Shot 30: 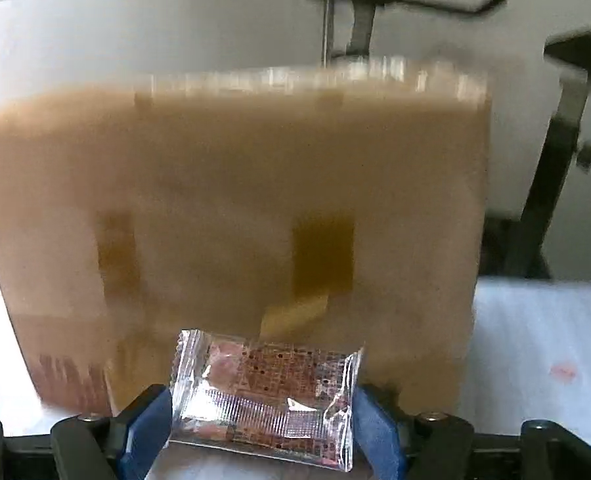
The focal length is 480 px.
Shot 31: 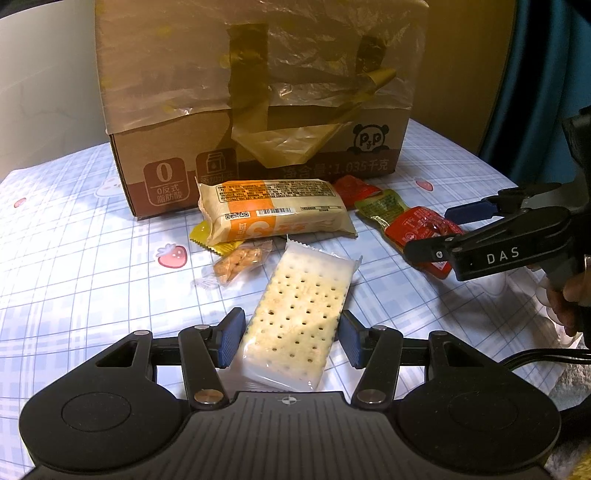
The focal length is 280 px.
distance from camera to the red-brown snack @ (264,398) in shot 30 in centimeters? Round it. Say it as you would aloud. thirteen centimetres
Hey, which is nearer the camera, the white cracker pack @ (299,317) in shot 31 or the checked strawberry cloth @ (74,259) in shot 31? the white cracker pack
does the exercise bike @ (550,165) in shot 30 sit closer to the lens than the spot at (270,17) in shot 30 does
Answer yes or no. yes
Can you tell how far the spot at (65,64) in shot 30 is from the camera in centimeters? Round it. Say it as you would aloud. one hundred seven centimetres
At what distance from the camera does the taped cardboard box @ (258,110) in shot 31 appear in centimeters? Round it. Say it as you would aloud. nineteen centimetres
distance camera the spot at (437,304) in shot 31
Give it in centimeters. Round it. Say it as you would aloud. nineteen centimetres
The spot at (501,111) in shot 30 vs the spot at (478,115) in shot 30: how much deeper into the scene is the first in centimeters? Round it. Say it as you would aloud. ninety-seven centimetres
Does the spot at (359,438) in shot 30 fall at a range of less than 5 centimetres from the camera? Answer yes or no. no
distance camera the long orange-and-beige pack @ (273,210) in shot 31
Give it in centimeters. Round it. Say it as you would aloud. nineteen centimetres
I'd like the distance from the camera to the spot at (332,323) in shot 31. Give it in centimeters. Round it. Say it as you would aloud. fourteen centimetres
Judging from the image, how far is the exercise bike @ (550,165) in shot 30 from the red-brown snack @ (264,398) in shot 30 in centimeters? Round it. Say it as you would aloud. ninety-one centimetres
